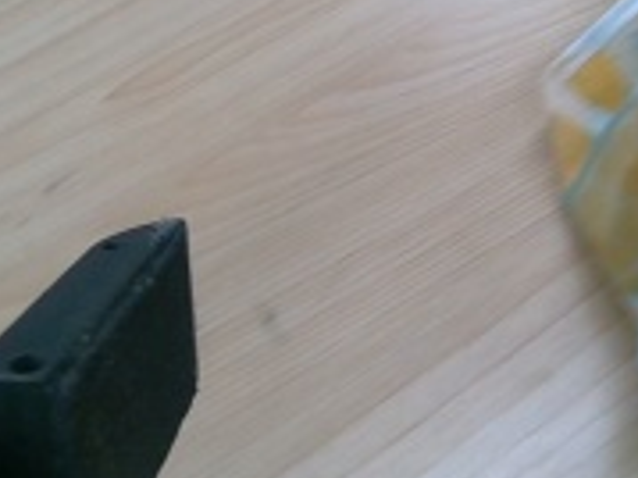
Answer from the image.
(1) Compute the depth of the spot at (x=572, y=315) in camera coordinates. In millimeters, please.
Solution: 209
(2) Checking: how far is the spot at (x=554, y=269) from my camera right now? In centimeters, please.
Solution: 21.7
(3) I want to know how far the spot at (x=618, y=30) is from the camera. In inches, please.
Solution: 9.3
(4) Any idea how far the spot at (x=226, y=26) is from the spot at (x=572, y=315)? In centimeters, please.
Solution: 17.2
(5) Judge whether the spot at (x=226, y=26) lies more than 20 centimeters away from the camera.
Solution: yes
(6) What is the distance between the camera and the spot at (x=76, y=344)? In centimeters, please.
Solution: 7.3
